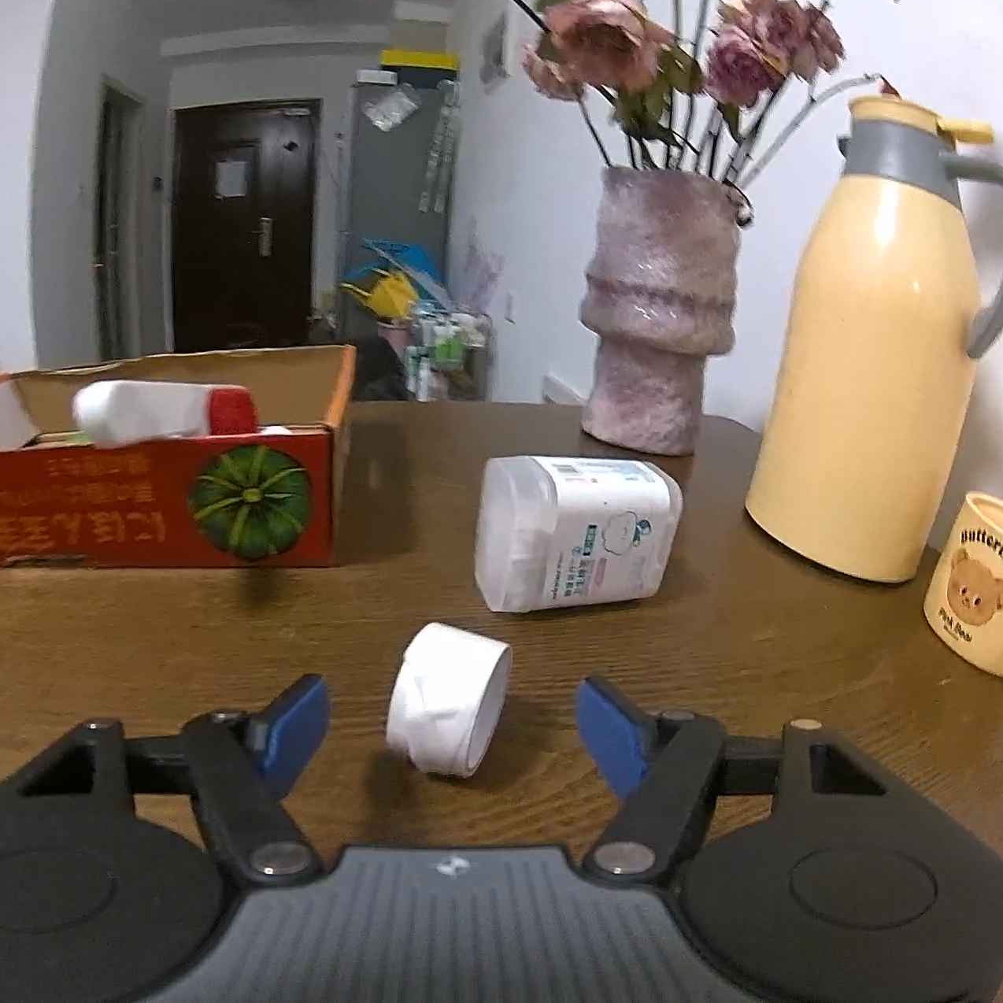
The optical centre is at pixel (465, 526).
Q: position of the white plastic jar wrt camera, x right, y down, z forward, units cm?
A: (5.1, -0.6, 24.2)
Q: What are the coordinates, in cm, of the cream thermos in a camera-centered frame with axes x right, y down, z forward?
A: (24.1, -11.7, 25.4)
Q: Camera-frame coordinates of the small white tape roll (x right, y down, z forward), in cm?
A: (-0.1, 4.4, 15.9)
